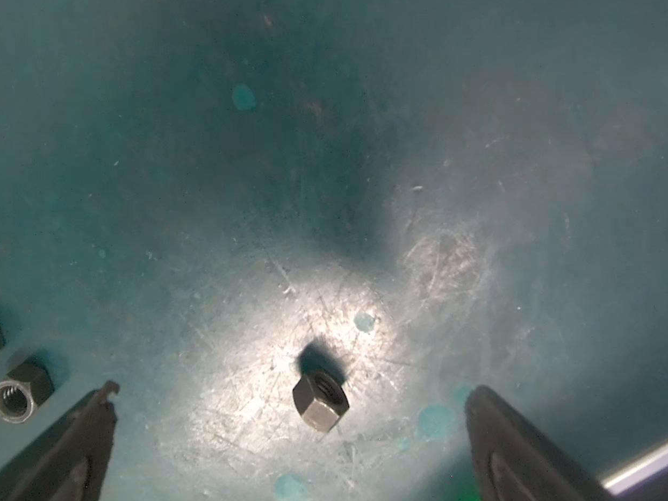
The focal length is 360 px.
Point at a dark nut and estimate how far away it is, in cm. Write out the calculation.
Location: (321, 403)
Opposite edges: (303, 418), (335, 380)
Span in pixels = √((335 − 303)² + (418 − 380)²) = 50 px
Real span ≈ 2.1 cm
Distance from the camera = focal length × real span ÷ span in pixels = 360 × 2.1 ÷ 50 = 15.1 cm
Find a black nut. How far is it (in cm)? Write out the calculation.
Location: (23, 389)
Opposite edges: (6, 377), (37, 408)
Span in pixels = √((37 − 6)² + (408 − 377)²) = 44 px
Real span ≈ 2.0 cm
Distance from the camera = focal length × real span ÷ span in pixels = 360 × 2.0 ÷ 44 = 16.4 cm
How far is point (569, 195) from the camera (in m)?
0.14
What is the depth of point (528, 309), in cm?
15.1
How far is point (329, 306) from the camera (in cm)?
15.8
